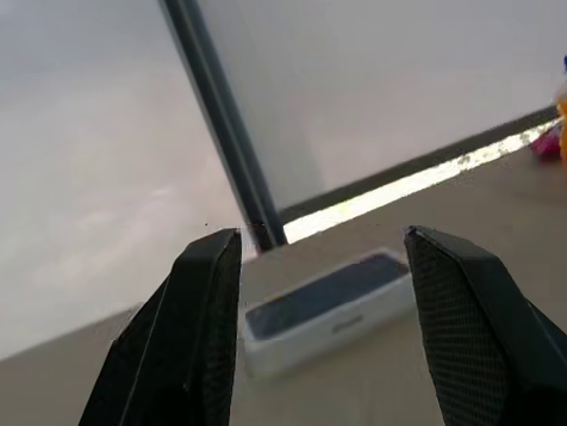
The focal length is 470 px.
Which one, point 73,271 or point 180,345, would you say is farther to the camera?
point 73,271

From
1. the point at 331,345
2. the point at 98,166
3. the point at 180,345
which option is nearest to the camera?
the point at 180,345

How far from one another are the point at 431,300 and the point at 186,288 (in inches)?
1.91

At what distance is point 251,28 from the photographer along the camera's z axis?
31.85 inches

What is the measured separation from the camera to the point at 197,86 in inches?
32.18

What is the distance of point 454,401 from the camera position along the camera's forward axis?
8.1 centimetres

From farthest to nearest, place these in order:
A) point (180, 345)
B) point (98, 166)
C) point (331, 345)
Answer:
point (98, 166) → point (331, 345) → point (180, 345)

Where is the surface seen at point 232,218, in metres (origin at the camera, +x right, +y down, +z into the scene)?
(-0.094, 0.011, 0.887)

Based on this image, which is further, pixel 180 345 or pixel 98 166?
pixel 98 166

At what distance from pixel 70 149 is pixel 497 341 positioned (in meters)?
0.815

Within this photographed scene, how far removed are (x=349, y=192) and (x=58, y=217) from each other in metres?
0.516

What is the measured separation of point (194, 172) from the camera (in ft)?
2.786

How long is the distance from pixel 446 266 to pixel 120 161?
79.1cm

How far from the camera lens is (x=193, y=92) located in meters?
0.825

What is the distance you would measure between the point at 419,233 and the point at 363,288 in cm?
35.5

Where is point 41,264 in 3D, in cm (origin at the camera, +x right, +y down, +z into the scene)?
(-40.8, 8.6, 79.2)

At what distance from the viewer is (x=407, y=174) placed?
886mm

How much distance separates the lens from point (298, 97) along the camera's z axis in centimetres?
84.2

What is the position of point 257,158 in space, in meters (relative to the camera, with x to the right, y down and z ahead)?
(-0.046, -0.100, 0.856)

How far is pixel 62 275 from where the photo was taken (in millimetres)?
808

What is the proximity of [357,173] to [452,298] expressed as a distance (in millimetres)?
837

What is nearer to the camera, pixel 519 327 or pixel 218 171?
pixel 519 327

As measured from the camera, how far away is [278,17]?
0.810 meters
